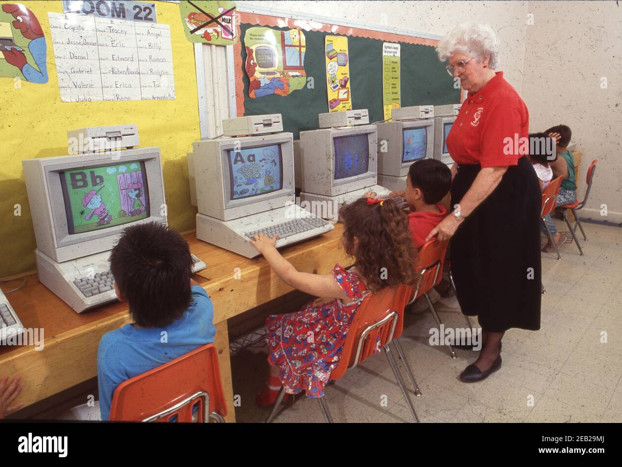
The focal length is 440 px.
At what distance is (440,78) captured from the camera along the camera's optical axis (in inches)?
142

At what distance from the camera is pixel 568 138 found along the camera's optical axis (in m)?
3.93

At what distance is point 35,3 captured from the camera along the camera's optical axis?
4.99ft

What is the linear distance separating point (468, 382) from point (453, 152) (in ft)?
3.67

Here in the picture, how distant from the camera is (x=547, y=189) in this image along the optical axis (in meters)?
3.18

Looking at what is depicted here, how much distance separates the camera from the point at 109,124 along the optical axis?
5.85 ft

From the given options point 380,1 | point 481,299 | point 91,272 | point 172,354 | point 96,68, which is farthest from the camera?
point 380,1

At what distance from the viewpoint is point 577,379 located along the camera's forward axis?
2.12 metres

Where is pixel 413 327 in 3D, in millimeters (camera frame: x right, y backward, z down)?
(638, -2705, 584)

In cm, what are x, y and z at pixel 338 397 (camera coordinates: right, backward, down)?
(13, -206, 78)

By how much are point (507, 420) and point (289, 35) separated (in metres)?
2.19

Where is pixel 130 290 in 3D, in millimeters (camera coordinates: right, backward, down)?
(-437, -1052, 137)

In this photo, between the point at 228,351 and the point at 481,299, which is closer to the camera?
the point at 228,351

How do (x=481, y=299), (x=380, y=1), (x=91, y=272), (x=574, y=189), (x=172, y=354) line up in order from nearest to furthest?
(x=172, y=354) → (x=91, y=272) → (x=481, y=299) → (x=380, y=1) → (x=574, y=189)

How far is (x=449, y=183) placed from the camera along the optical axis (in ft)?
6.75

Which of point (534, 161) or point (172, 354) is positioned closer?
point (172, 354)

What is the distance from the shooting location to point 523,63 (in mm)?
4882

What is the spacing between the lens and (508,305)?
2.05m

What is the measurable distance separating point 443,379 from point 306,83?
1786 mm

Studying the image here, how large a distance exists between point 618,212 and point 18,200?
17.1 ft

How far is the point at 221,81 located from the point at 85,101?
0.67 metres

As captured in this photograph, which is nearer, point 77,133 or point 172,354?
point 172,354

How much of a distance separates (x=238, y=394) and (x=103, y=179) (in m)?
1.20
